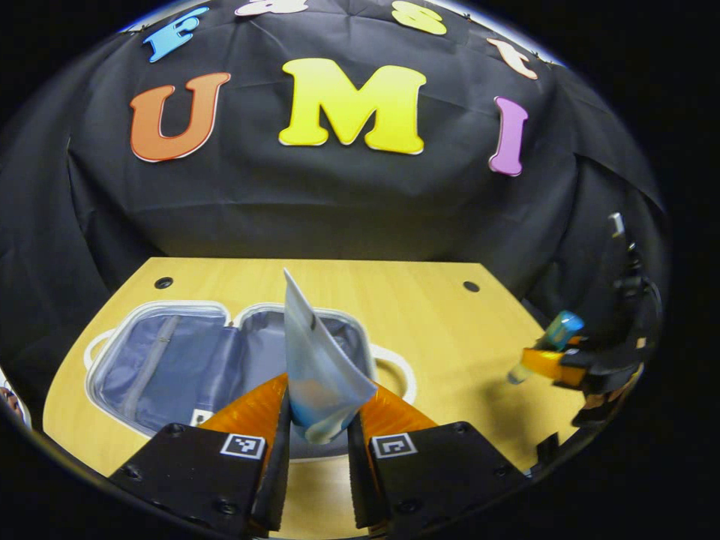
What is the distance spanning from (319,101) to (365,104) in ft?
0.346

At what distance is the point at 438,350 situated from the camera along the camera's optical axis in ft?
1.379

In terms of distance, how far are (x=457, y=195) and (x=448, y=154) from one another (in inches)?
5.19

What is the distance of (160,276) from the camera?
45.5 cm

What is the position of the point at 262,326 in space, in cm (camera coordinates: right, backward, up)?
(-16.5, -37.1, -11.1)

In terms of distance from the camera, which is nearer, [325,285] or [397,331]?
[397,331]

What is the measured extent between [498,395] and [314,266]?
0.554m

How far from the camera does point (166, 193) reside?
431 millimetres

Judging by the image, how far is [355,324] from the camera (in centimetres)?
37.7

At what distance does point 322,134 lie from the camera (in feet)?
1.504

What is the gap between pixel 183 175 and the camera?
0.423 meters

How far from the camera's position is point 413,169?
540mm

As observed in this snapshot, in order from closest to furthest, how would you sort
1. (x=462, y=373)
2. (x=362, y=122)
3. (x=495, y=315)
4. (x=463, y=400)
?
1. (x=463, y=400)
2. (x=462, y=373)
3. (x=362, y=122)
4. (x=495, y=315)

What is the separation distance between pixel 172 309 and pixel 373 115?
0.623 meters

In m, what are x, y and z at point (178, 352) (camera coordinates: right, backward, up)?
(-0.260, -0.254, -0.139)

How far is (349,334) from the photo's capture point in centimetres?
38.6

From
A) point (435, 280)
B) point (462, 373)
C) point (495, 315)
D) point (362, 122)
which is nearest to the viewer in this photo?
point (462, 373)

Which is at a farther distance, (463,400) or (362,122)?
(362,122)

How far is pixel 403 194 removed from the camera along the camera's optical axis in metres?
0.573

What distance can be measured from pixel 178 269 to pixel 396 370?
0.589 meters

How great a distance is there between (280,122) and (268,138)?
53mm

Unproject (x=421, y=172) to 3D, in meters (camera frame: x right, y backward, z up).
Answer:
(0.165, -0.547, 0.278)

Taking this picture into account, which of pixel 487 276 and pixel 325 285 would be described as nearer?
pixel 325 285
